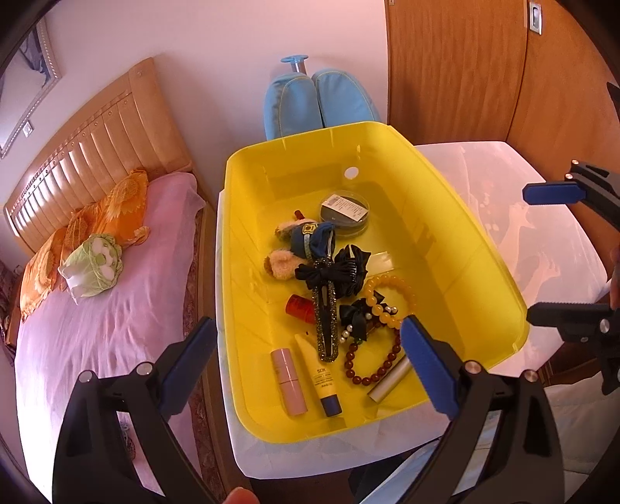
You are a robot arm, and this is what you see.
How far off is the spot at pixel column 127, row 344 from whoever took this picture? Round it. It's roughly 50cm from the lens.
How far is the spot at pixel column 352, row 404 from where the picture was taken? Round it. The depth is 21cm.
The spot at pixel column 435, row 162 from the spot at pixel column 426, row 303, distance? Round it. Estimated: 32cm.
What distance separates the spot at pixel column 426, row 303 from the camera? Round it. Approximately 26cm.
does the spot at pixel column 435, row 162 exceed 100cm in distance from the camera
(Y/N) N.
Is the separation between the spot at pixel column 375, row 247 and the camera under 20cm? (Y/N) N.
